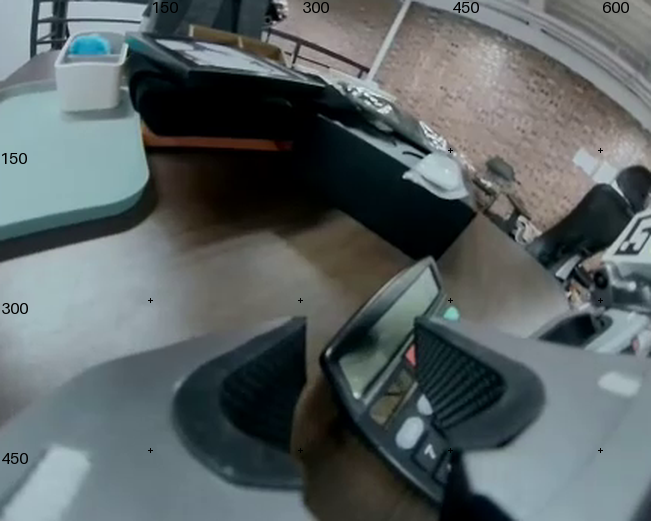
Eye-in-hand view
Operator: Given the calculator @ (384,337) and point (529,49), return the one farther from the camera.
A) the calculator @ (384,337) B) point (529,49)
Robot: B) point (529,49)
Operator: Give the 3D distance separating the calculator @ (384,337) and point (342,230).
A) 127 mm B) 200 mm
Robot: A) 127 mm
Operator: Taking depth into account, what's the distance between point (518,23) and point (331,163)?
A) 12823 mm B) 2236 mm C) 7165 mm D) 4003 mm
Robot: D) 4003 mm
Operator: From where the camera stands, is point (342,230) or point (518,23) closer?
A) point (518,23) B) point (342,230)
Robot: B) point (342,230)
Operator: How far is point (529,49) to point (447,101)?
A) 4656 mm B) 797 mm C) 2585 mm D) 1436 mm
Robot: D) 1436 mm
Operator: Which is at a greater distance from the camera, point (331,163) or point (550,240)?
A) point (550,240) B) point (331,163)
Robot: A) point (550,240)
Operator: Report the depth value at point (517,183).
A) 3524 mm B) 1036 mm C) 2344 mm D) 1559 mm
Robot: C) 2344 mm
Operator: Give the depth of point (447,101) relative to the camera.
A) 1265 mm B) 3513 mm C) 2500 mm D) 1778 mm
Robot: C) 2500 mm
